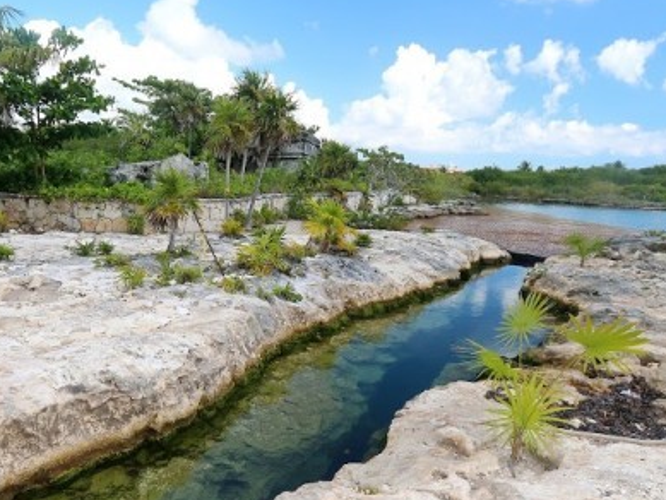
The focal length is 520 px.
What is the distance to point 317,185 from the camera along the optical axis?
3602cm

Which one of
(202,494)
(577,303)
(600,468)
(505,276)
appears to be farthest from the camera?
(505,276)

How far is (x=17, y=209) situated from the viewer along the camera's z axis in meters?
22.3

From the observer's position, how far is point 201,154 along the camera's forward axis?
38.4 meters

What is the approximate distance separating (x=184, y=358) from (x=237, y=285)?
12.6 ft

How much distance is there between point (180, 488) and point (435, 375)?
6.70 metres

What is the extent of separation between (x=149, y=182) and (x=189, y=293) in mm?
15790

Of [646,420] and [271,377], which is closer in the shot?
[646,420]

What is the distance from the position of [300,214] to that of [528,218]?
2752 cm

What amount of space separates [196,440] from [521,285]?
54.7 ft

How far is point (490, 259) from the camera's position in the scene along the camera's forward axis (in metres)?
26.6

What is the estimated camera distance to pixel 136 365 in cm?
903

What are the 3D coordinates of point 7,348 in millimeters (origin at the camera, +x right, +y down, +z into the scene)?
(-5386, 1628, 9025)

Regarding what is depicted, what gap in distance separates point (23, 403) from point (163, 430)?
222 centimetres

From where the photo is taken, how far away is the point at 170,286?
1333cm

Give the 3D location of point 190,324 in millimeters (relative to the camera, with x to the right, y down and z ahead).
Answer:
(-2919, 1534, 10959)

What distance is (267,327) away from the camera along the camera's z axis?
12571 mm

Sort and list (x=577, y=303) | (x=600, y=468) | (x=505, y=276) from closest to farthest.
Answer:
(x=600, y=468), (x=577, y=303), (x=505, y=276)

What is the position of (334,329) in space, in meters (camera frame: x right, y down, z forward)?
(0.07, 2.26, 14.80)

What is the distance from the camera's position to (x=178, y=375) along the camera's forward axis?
30.8 feet

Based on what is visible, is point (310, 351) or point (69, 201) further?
point (69, 201)

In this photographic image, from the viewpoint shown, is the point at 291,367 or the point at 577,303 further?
the point at 577,303

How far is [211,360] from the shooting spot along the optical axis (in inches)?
402
